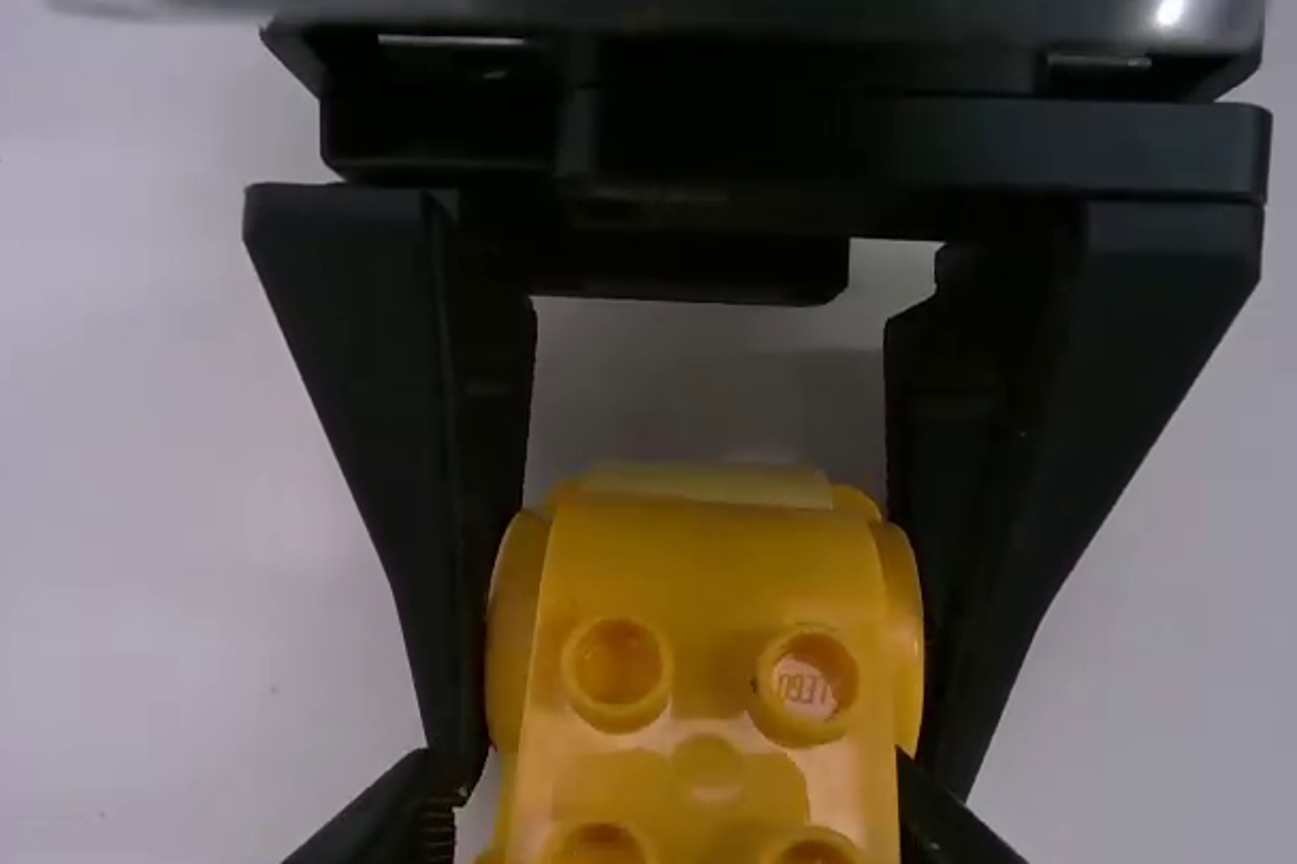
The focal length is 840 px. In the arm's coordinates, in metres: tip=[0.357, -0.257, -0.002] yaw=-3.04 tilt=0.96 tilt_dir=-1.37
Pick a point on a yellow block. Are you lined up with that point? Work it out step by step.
Yellow block: at (715, 771)
Where the gripper would land if lowered straight down: (647, 790)
Gap right in the picture ≈ 0.010 m
Gap up in the picture ≈ -0.003 m
Picture right, in the arm's axes = (cos(yaw), sin(yaw)) = (cos(-3.04), sin(-3.04)) = (-0.995, -0.101)
Picture up, in the arm's axes = (-sin(yaw), cos(yaw)) = (0.101, -0.995)
Move = gap right × picture right + gap up × picture up = 0.010 × (-0.995, -0.101) + (-0.003) × (0.101, -0.995) = (-0.010, 0.002) m
New position = tip + move = (0.357, -0.257) + (-0.010, 0.002) = (0.347, -0.255) m
Distance to move = √((-0.010)² + 0.002²) = 0.010 m
Lined up (within 0.02 m)? 0.010 < 0.02, so yes
